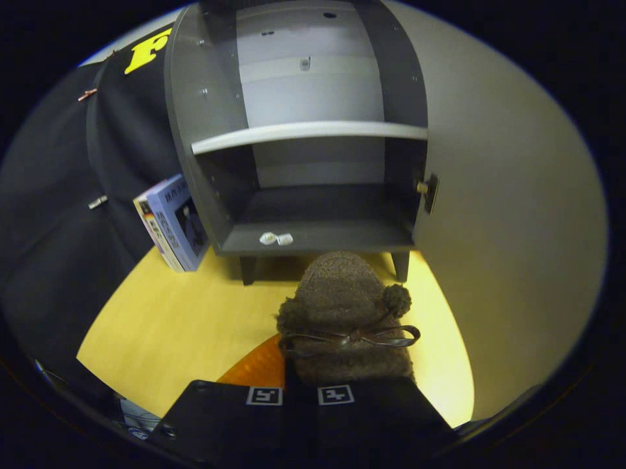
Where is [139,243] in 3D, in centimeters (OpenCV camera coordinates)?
(-80.3, 4.0, 75.2)

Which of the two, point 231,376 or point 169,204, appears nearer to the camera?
point 231,376

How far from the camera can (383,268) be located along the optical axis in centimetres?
44.9

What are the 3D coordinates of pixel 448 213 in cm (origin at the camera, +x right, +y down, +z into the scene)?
(15.4, -2.9, 20.7)

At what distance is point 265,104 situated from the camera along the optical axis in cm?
43.4

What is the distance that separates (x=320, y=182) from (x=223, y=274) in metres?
0.37

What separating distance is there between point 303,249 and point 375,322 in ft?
0.76

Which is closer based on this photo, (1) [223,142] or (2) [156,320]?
(1) [223,142]

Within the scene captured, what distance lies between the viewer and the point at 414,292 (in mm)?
382

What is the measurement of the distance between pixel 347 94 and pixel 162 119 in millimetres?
630

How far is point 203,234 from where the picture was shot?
53.2 cm

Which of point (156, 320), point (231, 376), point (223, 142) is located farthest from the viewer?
point (156, 320)

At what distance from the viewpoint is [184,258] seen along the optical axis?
0.45 metres

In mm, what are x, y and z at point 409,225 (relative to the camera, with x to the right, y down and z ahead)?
(173, -19, 354)

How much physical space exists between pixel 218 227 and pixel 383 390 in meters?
0.35

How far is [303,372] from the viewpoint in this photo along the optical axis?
0.265 ft

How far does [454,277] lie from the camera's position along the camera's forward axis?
198mm

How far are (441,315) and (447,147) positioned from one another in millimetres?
331

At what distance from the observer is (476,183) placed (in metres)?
0.15

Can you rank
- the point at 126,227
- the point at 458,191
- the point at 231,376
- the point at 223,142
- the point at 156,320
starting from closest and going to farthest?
the point at 231,376 < the point at 458,191 < the point at 223,142 < the point at 156,320 < the point at 126,227

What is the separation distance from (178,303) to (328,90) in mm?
664

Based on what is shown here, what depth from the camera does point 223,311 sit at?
1.195 ft

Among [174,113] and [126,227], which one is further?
[126,227]
